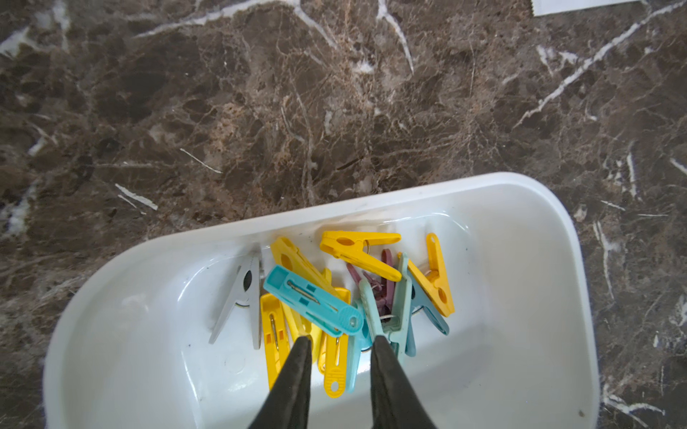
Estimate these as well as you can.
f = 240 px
- the storage box at (x=520, y=334) side relative to gripper (left/right): Right
- fingertip approach distance the storage box at (x=520, y=334): 53 mm
